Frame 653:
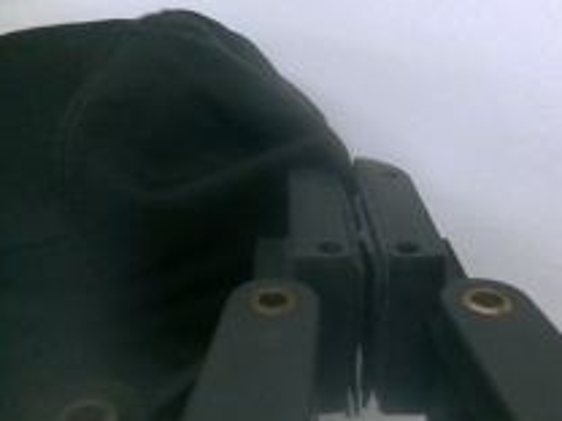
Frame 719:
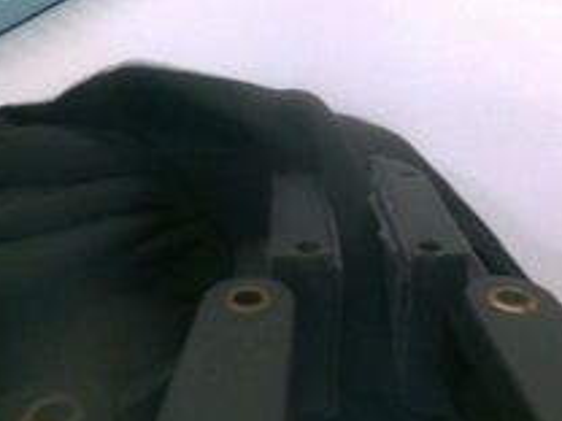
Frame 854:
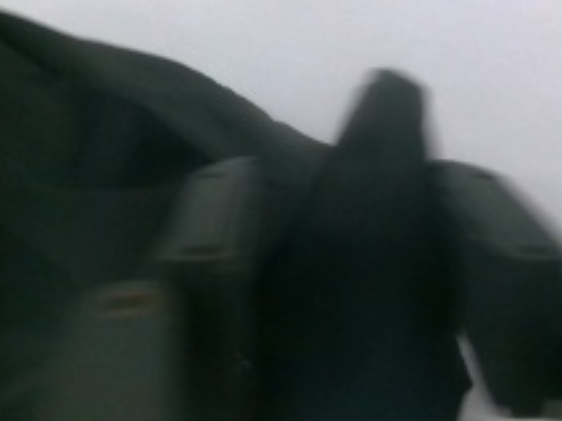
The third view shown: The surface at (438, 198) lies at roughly 9.3 cm from the camera.
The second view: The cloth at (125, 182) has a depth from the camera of 16.9 cm.
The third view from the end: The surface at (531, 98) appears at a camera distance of 23.3 cm.
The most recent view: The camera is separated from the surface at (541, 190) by 17.2 cm.
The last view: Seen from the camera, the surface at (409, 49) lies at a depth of 22.1 cm.
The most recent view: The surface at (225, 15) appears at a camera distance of 25.0 cm.
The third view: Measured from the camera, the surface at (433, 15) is 23.3 cm away.
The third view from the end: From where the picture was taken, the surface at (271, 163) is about 11.9 cm away.
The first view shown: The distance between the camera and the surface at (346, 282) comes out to 8.0 cm.
